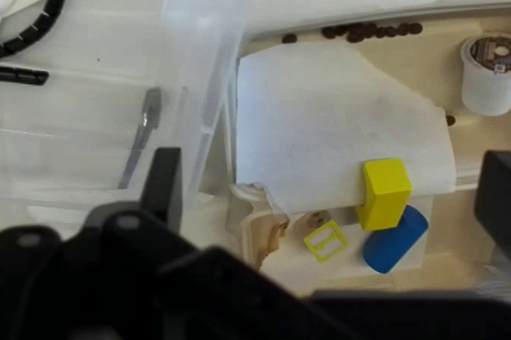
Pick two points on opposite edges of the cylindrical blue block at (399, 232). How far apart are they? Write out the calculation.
True span ~ 6.7 cm
Endpoints: (367, 265), (421, 212)
Apparent span = sqrt((421 - 367)**2 + (265 - 212)**2) = 76 px
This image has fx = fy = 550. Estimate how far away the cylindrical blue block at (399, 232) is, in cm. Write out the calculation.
Distance from the camera = focal length * true span / apparent span = 550 * 6.7 / 76 = 48.5 cm
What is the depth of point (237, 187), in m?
0.418
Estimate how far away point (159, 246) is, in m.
0.107
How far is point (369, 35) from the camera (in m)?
0.397
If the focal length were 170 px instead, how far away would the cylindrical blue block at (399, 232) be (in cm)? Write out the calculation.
Distance from the camera = focal length * true span / apparent span = 170 * 6.7 / 76 = 15.0 cm
